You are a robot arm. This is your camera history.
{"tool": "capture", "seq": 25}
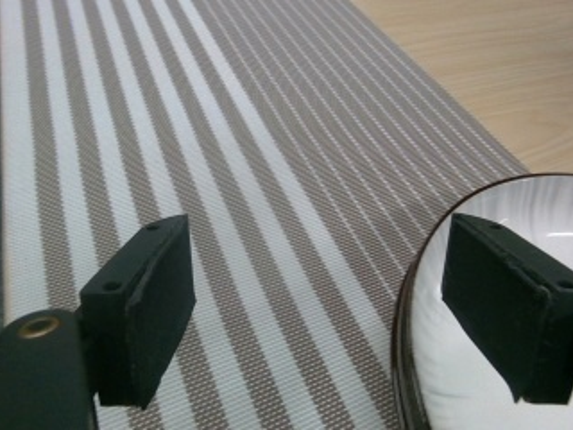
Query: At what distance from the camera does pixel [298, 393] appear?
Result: It's about 15.8 cm away.
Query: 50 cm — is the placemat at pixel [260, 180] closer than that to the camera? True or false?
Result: true
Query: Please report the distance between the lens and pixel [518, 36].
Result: That's 37.7 cm.
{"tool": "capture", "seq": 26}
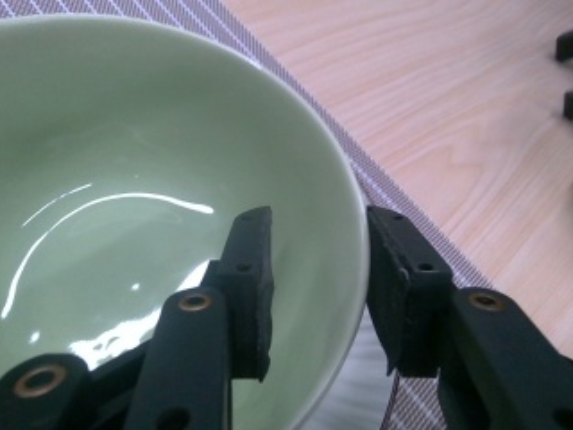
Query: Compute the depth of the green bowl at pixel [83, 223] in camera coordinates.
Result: 15.5 cm, roughly.
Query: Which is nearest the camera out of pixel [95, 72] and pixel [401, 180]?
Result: Pixel [95, 72] is the nearer one.
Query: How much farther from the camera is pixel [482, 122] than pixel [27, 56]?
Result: By about 16.2 cm.
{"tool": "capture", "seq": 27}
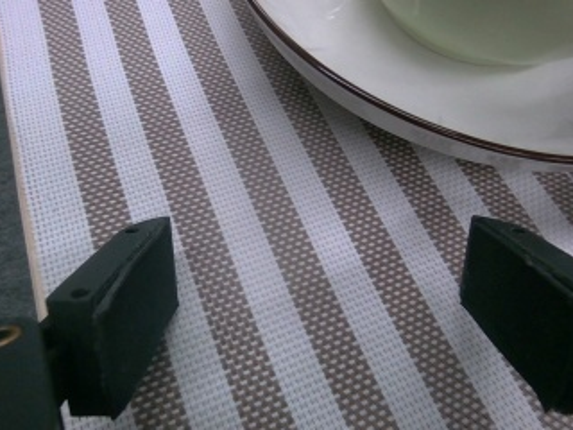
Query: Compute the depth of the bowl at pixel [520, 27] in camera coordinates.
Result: Looks like 9.5 cm.
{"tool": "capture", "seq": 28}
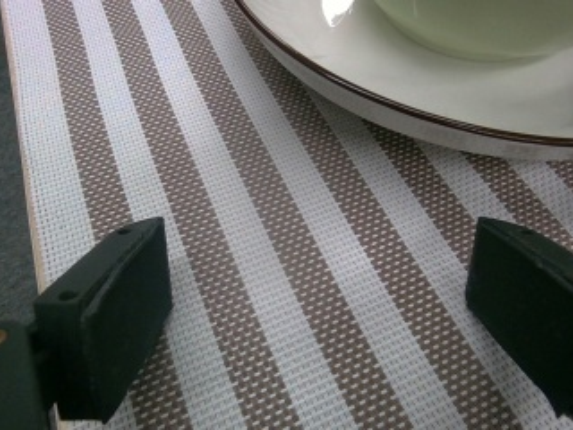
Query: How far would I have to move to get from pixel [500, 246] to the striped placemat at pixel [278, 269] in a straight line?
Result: Roughly 5.4 cm.
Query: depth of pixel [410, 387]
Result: That's 9.2 cm.
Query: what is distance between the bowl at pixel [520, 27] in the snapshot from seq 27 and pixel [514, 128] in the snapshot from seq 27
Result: I'd say 3.1 cm.
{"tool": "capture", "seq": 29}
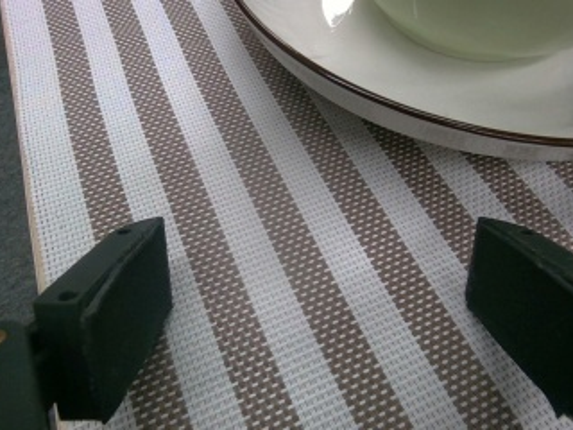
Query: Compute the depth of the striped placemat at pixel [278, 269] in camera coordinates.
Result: The depth is 10.6 cm.
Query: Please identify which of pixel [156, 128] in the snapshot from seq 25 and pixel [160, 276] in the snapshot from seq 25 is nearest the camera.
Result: Pixel [160, 276] in the snapshot from seq 25, I think.
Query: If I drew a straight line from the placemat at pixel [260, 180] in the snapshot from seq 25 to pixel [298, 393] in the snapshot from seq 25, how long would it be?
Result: Looks like 11.7 cm.
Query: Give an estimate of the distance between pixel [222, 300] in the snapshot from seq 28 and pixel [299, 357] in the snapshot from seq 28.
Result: Best guess: 2.5 cm.
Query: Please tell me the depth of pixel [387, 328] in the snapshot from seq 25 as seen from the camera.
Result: It's 18.0 cm away.
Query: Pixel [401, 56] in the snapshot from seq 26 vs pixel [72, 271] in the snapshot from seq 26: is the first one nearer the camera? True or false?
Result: false
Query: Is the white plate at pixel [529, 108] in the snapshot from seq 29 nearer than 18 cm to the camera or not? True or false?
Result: true
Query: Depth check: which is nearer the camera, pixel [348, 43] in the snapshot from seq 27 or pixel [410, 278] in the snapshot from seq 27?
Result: Pixel [410, 278] in the snapshot from seq 27 is closest.
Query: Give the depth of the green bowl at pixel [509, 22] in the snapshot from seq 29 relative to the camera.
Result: Roughly 10.3 cm.
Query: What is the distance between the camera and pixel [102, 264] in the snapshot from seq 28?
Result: I'd estimate 6.9 cm.
